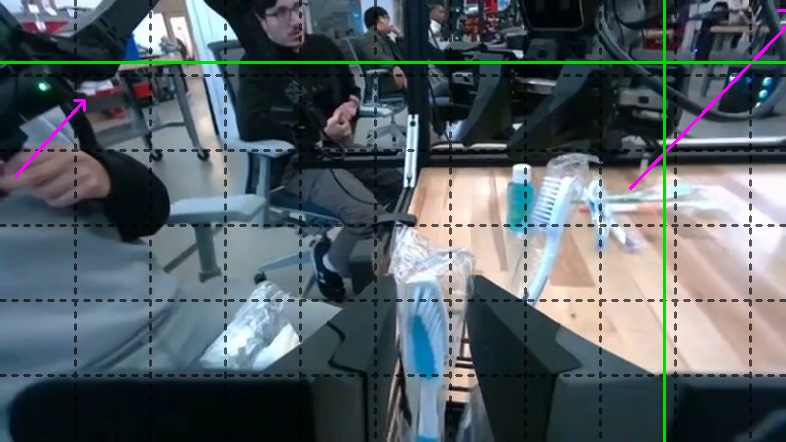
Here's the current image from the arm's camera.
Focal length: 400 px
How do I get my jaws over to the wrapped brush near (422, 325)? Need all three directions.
0.3 centimetres to the left, 0.4 centimetres down, 1.0 centimetres back.
